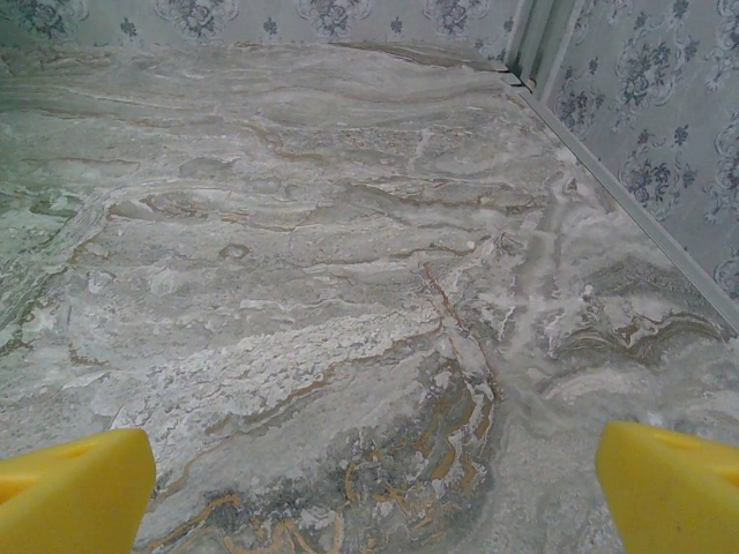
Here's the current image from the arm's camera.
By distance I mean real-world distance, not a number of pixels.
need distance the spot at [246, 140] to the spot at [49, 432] approximately 20.3 cm
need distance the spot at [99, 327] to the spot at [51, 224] approximately 8.0 cm
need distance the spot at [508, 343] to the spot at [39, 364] approximately 19.5 cm
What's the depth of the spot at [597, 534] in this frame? approximately 15.1 cm
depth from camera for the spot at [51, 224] approximately 23.1 cm
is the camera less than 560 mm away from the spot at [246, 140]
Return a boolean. true
